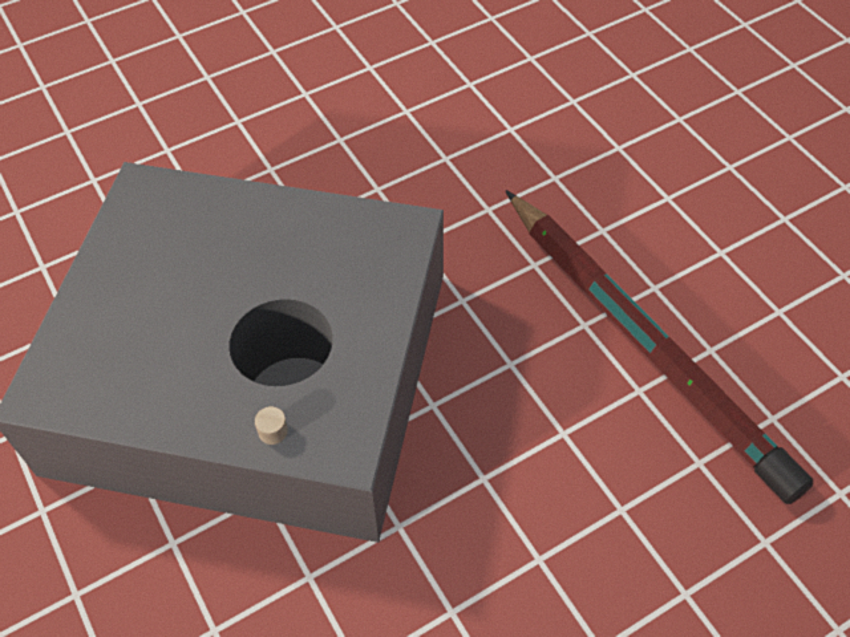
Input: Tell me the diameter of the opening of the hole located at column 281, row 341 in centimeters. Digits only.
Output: 3.0
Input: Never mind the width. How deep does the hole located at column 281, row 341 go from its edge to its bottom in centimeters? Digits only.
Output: 3.3
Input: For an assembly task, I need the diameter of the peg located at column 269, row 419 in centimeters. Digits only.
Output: 0.8
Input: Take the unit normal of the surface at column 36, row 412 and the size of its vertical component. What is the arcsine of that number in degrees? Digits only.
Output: 90
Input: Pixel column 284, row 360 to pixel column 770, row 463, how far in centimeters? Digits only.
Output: 15.1
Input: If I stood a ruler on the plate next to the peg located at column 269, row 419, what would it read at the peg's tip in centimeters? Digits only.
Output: 0.7
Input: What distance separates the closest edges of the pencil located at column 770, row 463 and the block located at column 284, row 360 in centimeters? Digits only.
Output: 3.3
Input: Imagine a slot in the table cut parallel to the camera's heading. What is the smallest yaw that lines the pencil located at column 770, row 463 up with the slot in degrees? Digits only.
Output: 34
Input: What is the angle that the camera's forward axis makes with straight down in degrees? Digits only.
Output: 34
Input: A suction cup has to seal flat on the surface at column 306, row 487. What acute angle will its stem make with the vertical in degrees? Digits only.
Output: 90
